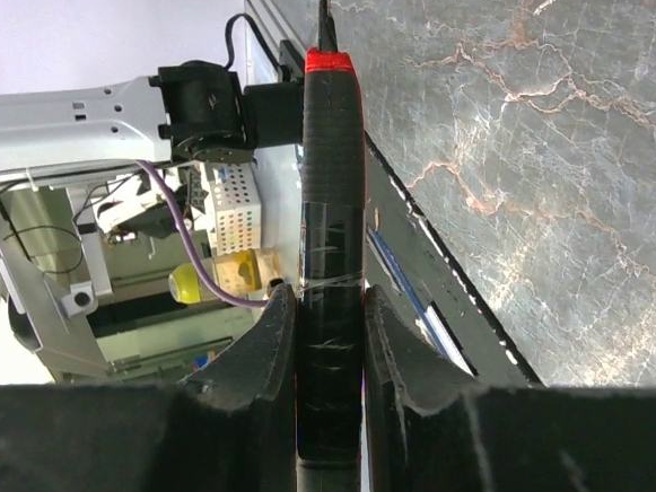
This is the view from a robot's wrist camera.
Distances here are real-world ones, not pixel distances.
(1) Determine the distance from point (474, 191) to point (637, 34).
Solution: 4.6in
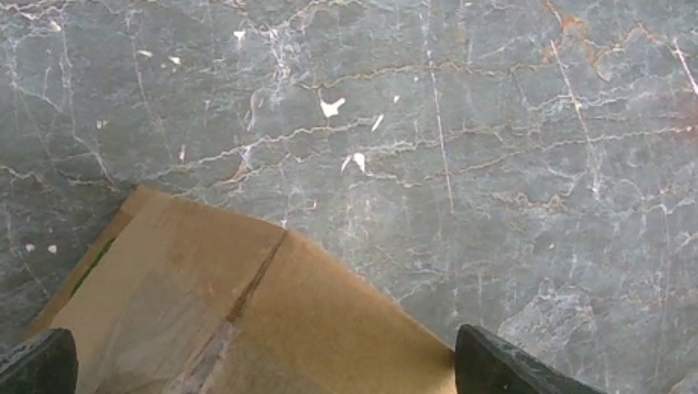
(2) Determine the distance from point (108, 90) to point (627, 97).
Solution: 10.3in
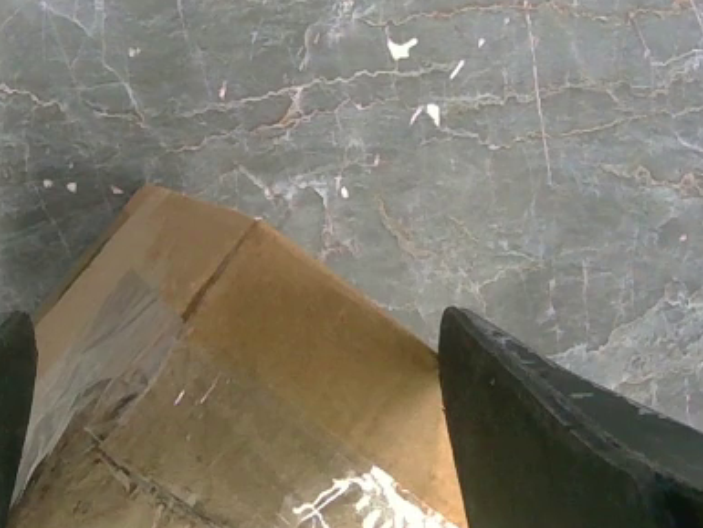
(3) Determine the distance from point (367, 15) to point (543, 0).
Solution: 2.7in
